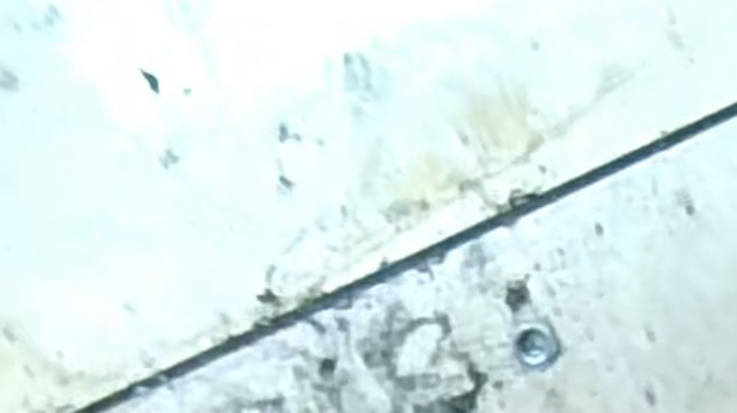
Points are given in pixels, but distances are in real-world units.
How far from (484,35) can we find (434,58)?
0.055ft

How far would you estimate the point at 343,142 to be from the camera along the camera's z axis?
1.214 ft

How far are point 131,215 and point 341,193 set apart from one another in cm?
6.6

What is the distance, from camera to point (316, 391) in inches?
14.80

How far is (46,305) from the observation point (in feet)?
1.27

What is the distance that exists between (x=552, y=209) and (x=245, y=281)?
0.313 ft

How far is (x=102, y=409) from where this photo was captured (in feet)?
1.28

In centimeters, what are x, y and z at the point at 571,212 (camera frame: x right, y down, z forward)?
(6.0, 0.2, 36.1)

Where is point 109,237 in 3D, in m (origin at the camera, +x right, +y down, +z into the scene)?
(-0.080, 0.009, 0.382)

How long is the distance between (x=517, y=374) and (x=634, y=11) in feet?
0.37

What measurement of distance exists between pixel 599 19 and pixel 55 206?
0.18m

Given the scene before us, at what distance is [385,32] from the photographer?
0.37m

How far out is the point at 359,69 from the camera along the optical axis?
368mm

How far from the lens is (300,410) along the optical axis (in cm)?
37.7

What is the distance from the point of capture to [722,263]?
1.161 ft

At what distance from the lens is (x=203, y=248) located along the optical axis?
37.8 cm

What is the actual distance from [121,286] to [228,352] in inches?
1.55

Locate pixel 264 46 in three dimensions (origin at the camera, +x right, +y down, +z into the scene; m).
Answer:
(-0.031, -0.049, 0.371)
